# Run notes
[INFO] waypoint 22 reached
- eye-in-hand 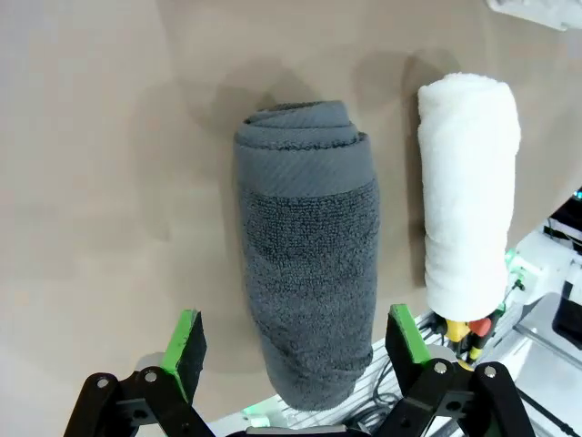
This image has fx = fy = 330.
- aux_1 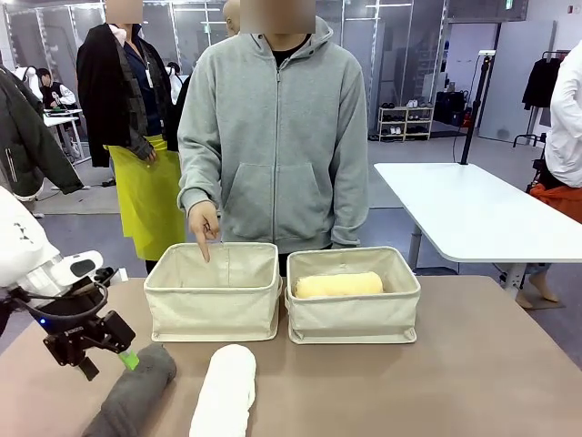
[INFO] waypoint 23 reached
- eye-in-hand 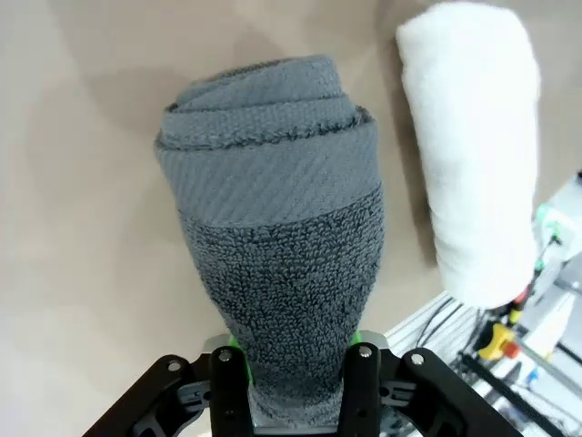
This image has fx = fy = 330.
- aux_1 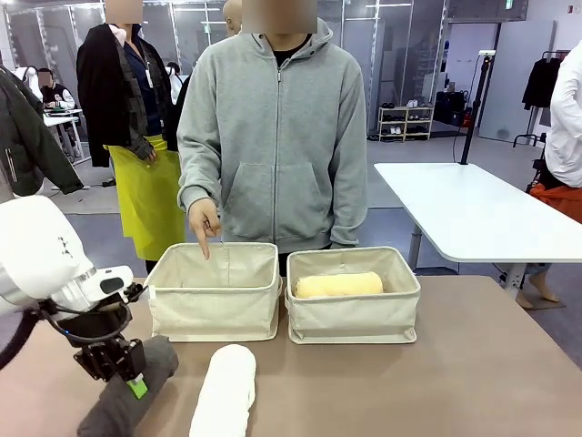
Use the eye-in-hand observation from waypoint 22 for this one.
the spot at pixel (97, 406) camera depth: 8.1 cm
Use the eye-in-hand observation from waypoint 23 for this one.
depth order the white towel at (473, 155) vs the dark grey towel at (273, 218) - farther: the white towel
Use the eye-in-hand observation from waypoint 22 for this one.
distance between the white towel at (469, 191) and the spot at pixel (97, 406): 25.4 cm
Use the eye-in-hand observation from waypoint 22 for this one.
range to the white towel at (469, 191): 22.2 cm
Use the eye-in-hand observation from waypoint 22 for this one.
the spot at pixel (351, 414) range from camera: 59.1 cm
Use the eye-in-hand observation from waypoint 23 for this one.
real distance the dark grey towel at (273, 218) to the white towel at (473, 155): 14.1 cm
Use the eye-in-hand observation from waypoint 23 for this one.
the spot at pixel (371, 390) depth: 8.8 cm
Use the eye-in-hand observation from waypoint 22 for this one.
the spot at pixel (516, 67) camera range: 29.5 cm
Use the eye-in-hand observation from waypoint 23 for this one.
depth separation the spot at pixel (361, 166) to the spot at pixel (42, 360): 8.1 cm
